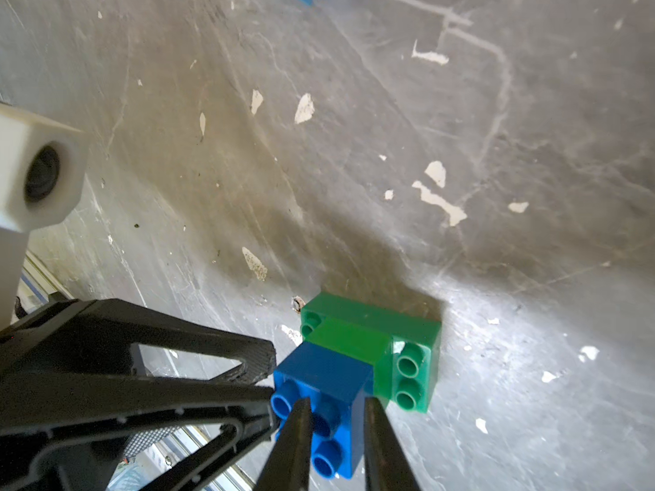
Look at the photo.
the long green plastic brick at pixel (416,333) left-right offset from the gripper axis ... Right: 3 centimetres
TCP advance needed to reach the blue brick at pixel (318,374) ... 1 centimetre
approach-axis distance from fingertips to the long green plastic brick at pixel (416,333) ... 3 centimetres
